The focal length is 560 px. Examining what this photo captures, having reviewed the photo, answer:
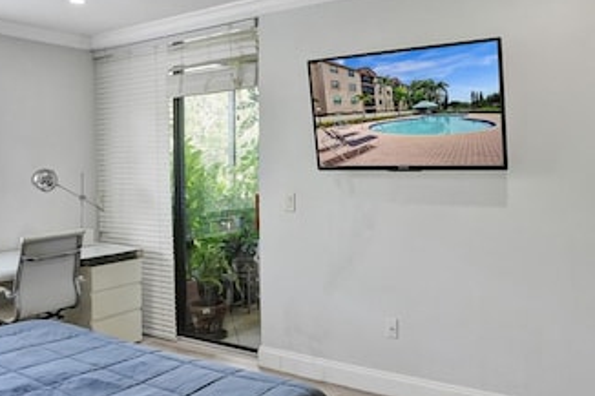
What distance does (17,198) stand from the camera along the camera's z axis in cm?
437

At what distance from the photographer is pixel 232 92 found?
414cm

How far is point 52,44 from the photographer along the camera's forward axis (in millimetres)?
4548

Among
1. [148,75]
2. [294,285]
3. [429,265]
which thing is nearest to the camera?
[429,265]

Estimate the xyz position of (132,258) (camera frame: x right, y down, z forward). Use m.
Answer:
(-1.29, 0.46, 4.49)

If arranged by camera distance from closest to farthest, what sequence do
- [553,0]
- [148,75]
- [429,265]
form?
[553,0], [429,265], [148,75]

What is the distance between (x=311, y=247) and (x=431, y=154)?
1.05 m

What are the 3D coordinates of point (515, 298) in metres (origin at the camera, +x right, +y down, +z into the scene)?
(1.16, 0.52, 2.94)

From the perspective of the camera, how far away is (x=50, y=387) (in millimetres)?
2162

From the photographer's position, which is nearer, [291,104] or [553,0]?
[553,0]

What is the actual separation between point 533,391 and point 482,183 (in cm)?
111

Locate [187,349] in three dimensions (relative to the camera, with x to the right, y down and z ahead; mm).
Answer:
(-824, 1132, 4352)

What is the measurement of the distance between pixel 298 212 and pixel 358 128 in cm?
74

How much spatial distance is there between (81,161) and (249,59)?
1877mm

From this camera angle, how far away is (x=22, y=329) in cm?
290

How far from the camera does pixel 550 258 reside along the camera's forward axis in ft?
9.25

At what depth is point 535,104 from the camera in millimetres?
2803

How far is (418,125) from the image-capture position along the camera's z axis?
310 cm

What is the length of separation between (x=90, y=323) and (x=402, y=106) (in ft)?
9.06

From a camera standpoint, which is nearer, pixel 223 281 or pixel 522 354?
pixel 522 354

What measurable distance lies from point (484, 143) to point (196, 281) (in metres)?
2.56

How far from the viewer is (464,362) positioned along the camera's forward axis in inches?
123
